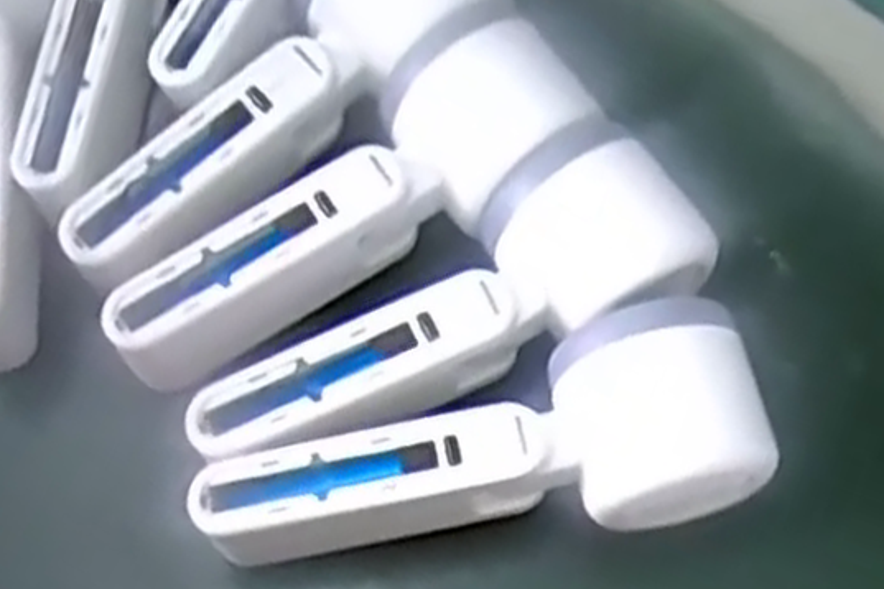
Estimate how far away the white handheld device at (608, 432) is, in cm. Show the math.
Endpoints: (221, 556), (756, 378)
Physical size ≈ 16.7 cm
Apparent size = sqrt((756 - 221)^2 + (556 - 378)^2) = 564 px
Focal length ≈ 1290 px
Depth = focal length * physical size / apparent size = 1290 * 16.7 / 564 = 38.2 cm
